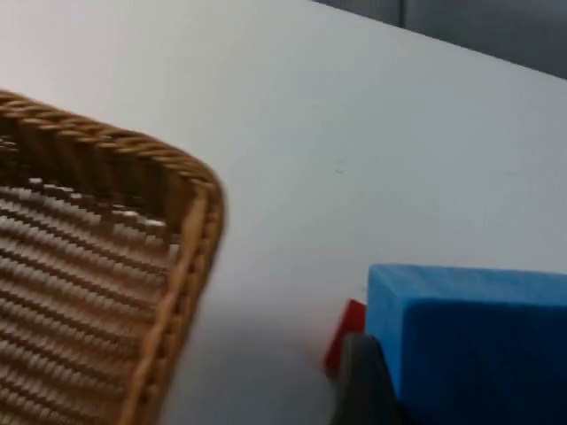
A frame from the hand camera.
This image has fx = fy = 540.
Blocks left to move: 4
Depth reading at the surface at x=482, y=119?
about 49.7 cm
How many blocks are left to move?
4 blocks
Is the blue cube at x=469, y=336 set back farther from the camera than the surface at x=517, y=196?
no
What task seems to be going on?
Putting blocks in a basket
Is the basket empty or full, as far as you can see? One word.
Empty
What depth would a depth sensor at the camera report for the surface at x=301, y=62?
about 54.1 cm
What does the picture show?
A blue block close to the camera by a dark gripper finger, with a small red object behind it and a brown wicker basket on a white surface.
